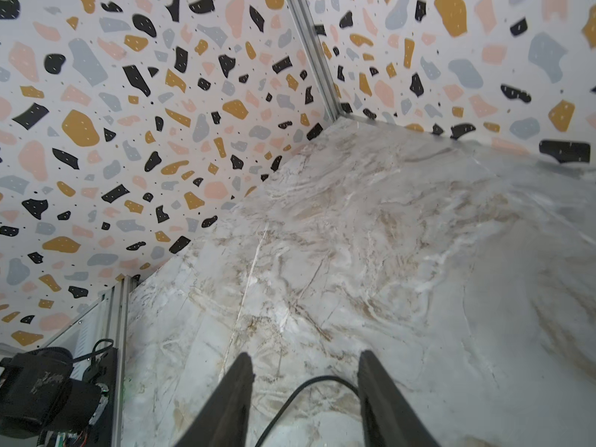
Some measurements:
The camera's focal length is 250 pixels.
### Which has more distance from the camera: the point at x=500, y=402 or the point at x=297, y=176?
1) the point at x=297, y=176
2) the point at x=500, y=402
1)

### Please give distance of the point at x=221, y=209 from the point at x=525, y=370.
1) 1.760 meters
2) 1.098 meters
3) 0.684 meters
3)

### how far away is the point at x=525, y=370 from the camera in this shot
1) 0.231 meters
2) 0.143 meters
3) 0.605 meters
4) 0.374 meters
1)

